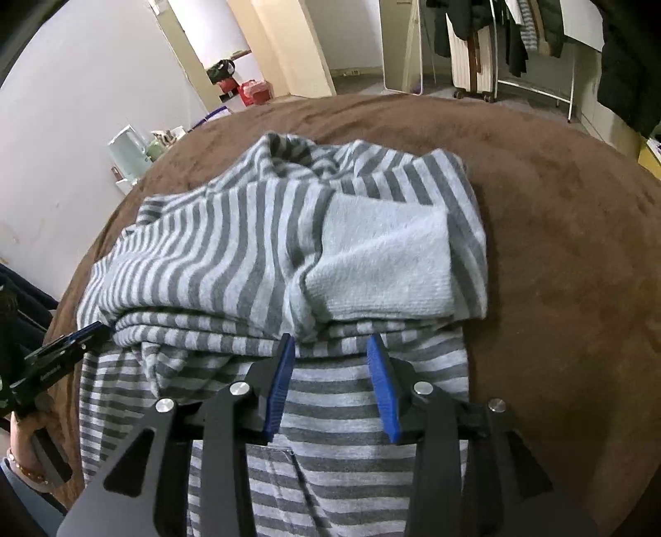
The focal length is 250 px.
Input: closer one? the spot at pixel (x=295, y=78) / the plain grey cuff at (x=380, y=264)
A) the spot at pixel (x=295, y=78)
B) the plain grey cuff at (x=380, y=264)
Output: B)
